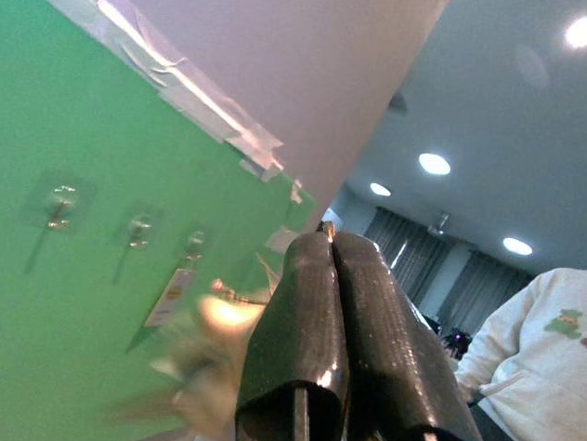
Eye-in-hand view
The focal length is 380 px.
Say the depth of the spot at x=156, y=225.

It's 45.2 centimeters away.

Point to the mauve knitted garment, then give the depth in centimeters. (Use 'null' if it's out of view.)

null

Give the pixel coordinates of any hooks. (Use 'null' if it's out of view.)

x=138, y=231

What's the depth to the spot at x=49, y=411?

Looks like 43.8 centimeters.

Checking: how far is the light sweatshirt at x=537, y=361 from the spot at x=177, y=233? (Use 'null' if it's out of view.)

Estimated: 89.3 centimeters.

